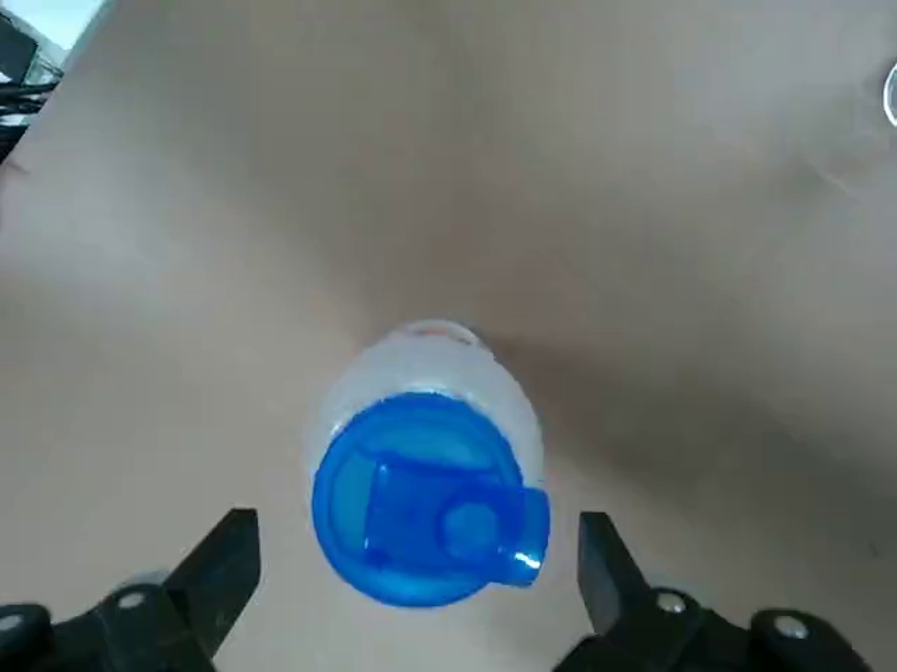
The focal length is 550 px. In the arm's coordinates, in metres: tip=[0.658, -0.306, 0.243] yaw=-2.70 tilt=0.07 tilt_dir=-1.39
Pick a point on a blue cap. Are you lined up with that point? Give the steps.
Blue cap: at (422, 497)
Going straight down, the gripper lands at: (422, 519)
Error right in the image ≈ 0.000 m
Error up in the image ≈ 0.010 m
Image right, in the arm's axes = (cos(yaw), sin(yaw)) = (cos(-2.70), sin(-2.70)) = (-0.904, -0.427)
Image up, in the arm's axes = (-sin(yaw), cos(yaw)) = (0.427, -0.904)
Move = error right × image right + error up × image up = 0.000 × (-0.904, -0.427) + 0.010 × (0.427, -0.904) = (0.004, -0.009) m
New position = tip + move = (0.658, -0.306) + (0.004, -0.009) = (0.662, -0.315) m
Length of the move = √(0.004² + (-0.009)²) = 0.010 m
Lined up (within 0.02 m)? 0.010 < 0.02, so yes
